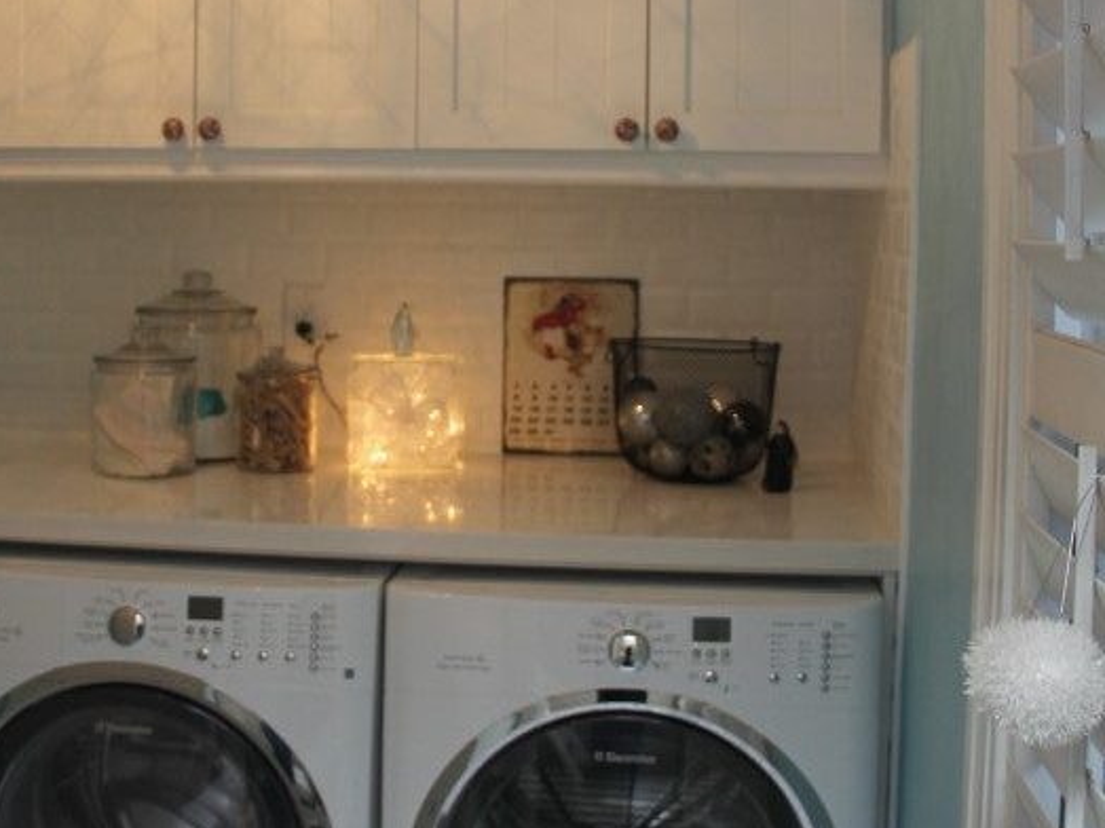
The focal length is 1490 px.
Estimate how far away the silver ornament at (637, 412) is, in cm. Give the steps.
Edges: (638, 376), (636, 447)
True span ≈ 11.4 cm
Span in pixels = √((638 − 636)² + (447 − 376)²) = 71 px
Distance from the camera = focal length × true span / span in pixels = 1490 × 11.4 / 71 = 239.2 cm
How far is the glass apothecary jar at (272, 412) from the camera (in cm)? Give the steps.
Edges: (278, 349), (271, 474)
True span ≈ 19.9 cm
Span in pixels = √((278 − 271)² + (474 − 349)²) = 125 px
Distance from the camera = focal length × true span / span in pixels = 1490 × 19.9 / 125 = 237.2 cm
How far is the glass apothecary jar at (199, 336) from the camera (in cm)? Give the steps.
Edges: (159, 296), (234, 458)
True span ≈ 30.2 cm
Span in pixels = √((234 − 159)² + (458 − 296)²) = 179 px
Distance from the camera = focal length × true span / span in pixels = 1490 × 30.2 / 179 = 251.4 cm
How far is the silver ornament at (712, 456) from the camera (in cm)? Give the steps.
Edges: (712, 434), (712, 484)
True span ≈ 7.7 cm
Span in pixels = 484 − 434 = 50 px
Distance from the camera = focal length × true span / span in pixels = 1490 × 7.7 / 50 = 229.5 cm
